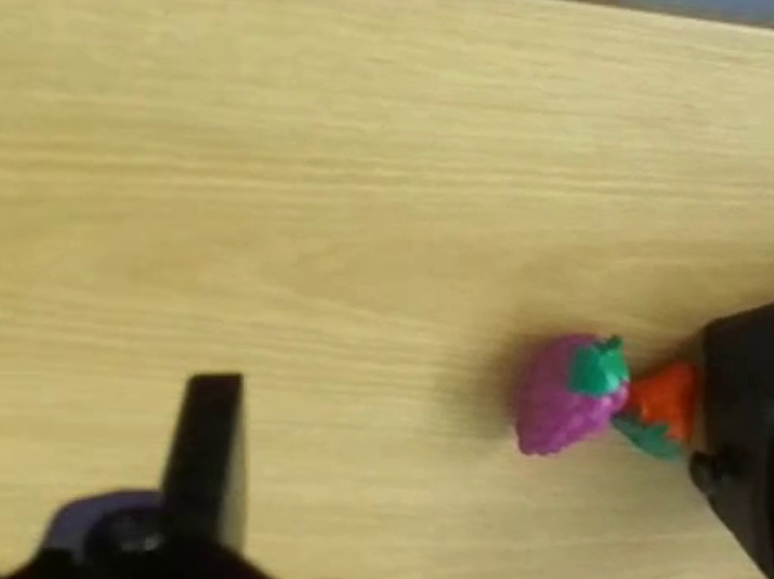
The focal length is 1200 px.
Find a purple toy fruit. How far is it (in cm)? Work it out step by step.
Location: (576, 380)
Opposite edges: (517, 394), (627, 394)
Apparent span = 627 - 517 = 110 px
Physical span ≈ 5.6 cm
Depth = focal length · physical span / apparent span = 1200 · 5.6 / 110 = 61.1 cm
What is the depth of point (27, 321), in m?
0.552
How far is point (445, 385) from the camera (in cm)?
61.7
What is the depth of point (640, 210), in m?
0.586
